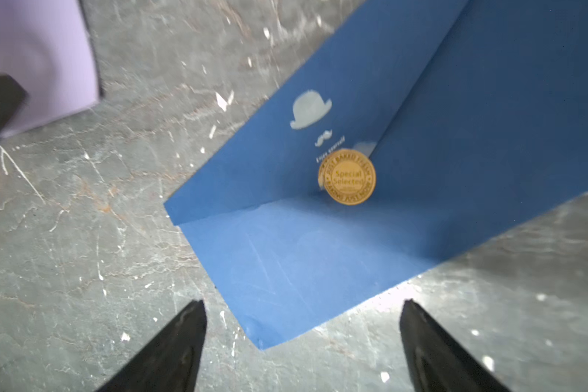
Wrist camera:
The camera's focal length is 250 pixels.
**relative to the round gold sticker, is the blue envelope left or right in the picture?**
right

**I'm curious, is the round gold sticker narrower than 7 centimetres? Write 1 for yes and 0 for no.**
1

